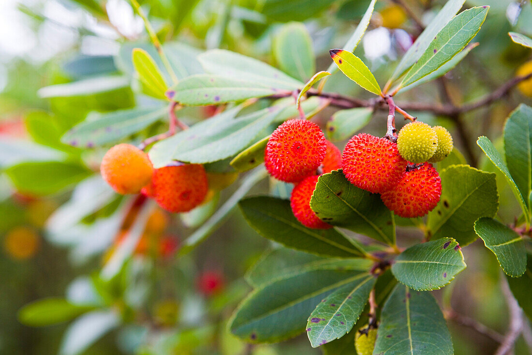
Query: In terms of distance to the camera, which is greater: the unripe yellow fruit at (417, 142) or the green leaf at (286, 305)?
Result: the green leaf
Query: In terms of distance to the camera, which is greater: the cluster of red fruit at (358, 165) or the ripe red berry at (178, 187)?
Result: the ripe red berry
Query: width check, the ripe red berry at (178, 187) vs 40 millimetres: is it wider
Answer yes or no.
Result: no
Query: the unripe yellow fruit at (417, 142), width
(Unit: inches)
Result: approx. 0.5 inches
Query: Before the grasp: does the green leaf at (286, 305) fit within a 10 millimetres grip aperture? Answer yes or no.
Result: no
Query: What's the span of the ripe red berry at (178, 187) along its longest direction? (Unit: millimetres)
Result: approx. 27 millimetres
